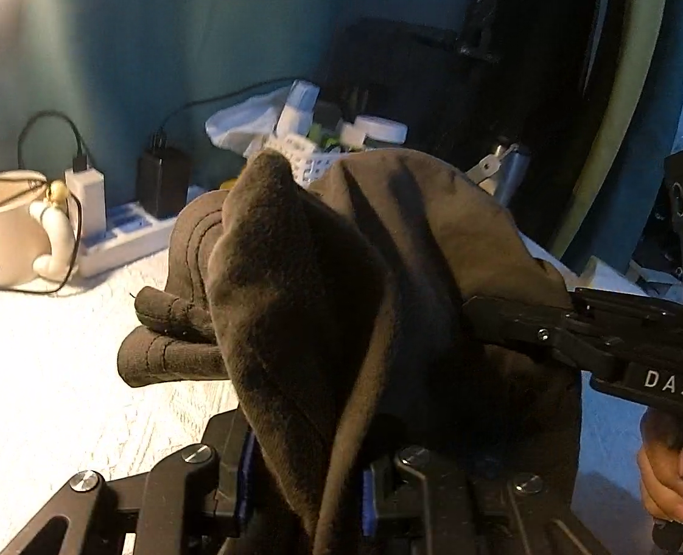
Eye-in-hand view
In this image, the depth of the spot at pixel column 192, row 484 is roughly 6.7 cm.
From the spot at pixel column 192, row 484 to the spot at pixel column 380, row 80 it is 64.6 cm.
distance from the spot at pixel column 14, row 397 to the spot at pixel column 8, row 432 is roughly 2.9 cm
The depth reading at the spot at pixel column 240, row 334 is 8.1 cm.
